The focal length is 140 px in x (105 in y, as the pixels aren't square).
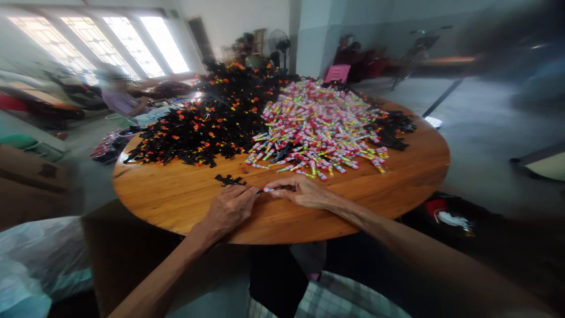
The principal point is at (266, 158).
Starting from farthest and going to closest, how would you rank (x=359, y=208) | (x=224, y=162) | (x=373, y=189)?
(x=224, y=162)
(x=373, y=189)
(x=359, y=208)

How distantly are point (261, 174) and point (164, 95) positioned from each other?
2.77 meters

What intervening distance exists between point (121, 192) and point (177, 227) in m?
0.26

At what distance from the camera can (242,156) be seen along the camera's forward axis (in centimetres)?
45.3

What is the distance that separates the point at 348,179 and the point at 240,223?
0.28 m

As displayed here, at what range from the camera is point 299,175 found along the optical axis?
0.854 feet

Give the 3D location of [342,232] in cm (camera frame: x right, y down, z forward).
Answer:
(13.9, 18.0, 25.3)

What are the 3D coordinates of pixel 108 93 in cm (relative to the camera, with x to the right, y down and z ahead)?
(-162.6, -88.7, 140.9)

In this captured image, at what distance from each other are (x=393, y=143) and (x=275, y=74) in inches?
20.81

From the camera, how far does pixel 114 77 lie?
1.42 m

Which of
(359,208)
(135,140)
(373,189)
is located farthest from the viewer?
(135,140)

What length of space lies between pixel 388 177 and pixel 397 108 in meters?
0.53

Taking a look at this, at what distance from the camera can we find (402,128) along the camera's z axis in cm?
47.7

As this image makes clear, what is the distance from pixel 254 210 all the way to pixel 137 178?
400 millimetres

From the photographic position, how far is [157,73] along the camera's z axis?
17.381 feet

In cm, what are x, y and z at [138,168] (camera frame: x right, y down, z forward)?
(-44.0, 4.3, 46.9)

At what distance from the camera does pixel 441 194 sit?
75.3cm

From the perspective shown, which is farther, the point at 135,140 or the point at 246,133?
the point at 135,140

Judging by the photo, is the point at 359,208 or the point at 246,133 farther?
the point at 246,133

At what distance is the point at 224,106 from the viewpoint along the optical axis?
1.372 feet

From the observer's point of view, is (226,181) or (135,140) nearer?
(226,181)

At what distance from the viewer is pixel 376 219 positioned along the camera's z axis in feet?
0.69

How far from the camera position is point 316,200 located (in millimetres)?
236
